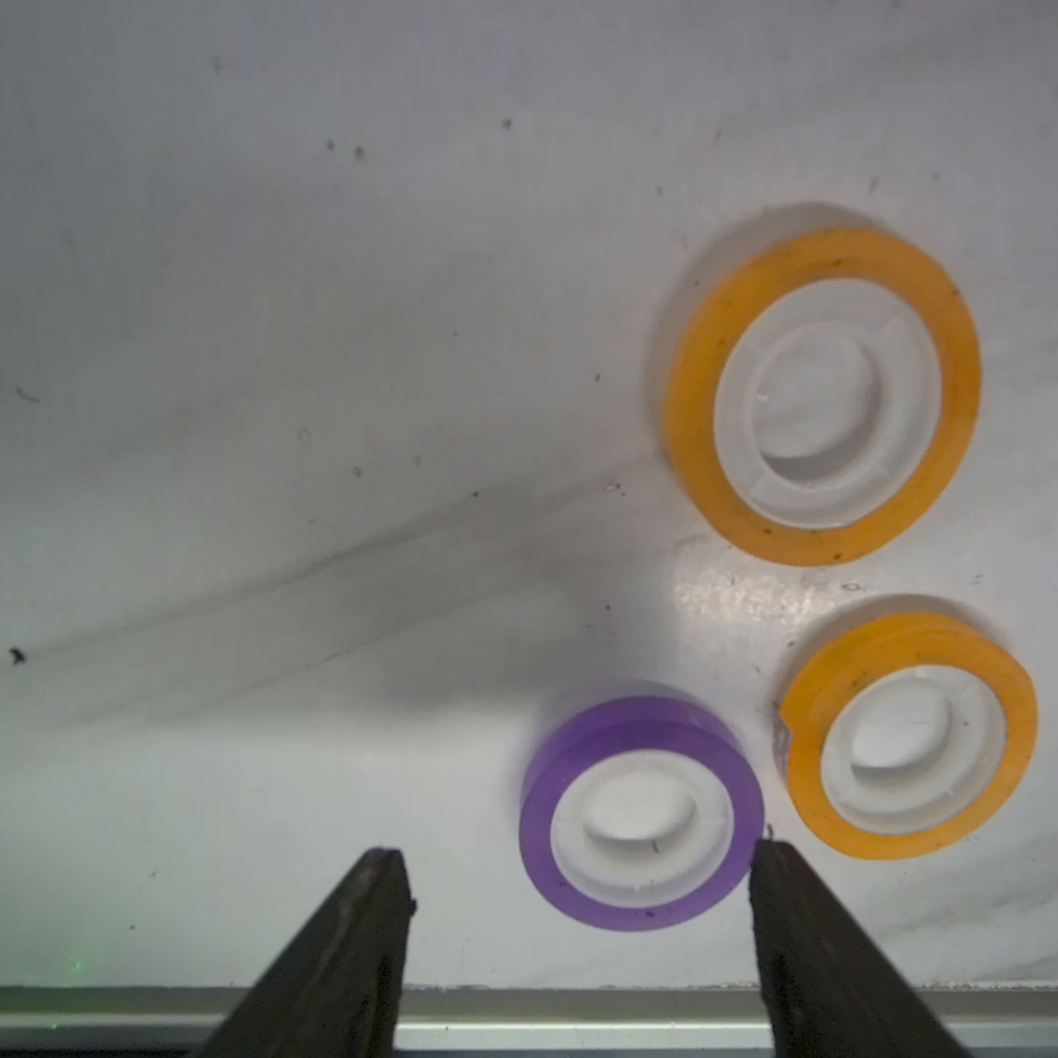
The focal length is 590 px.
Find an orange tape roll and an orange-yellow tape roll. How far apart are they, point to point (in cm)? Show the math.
Orange tape roll: pixel (882, 799), depth ≈ 13.9 cm
Orange-yellow tape roll: pixel (905, 641), depth ≈ 12.1 cm
Difference in the image plane ≈ 3.8 cm
Depth difference = 13.9 − 12.1 = 1.8 cm
Total distance = √(difference in the image plane² + depth difference²) = √(3.8² + 1.8²) = 4.2 cm
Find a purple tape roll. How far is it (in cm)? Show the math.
Position in the image: (647, 729)
Edge pixels: (522, 813), (763, 813)
Size in pixels = 763 − 522 = 241 px
Real size ≈ 5.4 cm
Distance from the camera = focal length × real size / size in pixels = 590 × 5.4 / 241 = 13.2 cm
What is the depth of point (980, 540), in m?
0.12
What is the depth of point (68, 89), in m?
0.09
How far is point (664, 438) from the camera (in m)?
0.11
